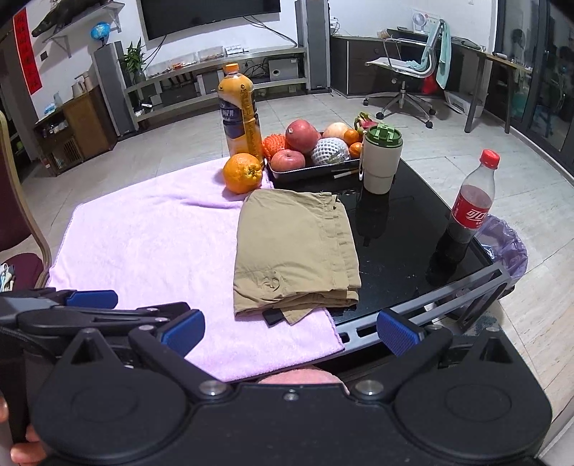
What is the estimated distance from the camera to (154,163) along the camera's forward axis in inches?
62.36

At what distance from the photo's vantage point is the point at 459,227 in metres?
0.377

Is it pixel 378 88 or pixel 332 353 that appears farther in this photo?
pixel 378 88

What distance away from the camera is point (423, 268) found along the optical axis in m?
0.454

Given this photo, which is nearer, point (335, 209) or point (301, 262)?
point (301, 262)

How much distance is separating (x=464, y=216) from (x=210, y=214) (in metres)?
0.514

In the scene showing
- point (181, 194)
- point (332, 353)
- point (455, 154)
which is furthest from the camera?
point (455, 154)

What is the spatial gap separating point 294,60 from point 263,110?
1.952 feet

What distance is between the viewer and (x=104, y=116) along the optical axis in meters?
1.732

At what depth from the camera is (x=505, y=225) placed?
63.4cm

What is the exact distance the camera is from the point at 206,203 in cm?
60.8

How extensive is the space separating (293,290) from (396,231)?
0.265 m

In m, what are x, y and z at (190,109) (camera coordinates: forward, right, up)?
(2.109, -0.952, 1.287)

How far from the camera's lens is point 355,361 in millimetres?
388

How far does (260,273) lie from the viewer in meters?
0.429

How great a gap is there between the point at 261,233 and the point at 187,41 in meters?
2.349

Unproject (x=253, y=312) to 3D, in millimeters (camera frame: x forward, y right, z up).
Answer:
(418, -62, -106)

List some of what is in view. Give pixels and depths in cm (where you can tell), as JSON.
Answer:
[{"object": "pink towel", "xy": [161, 243], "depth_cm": 53.5}, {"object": "folded khaki garment", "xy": [295, 251], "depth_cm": 44.8}, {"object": "cola bottle", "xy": [470, 210], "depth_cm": 34.2}, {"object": "black glass table", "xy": [402, 232]}, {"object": "lined bin", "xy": [506, 247], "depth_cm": 62.7}]
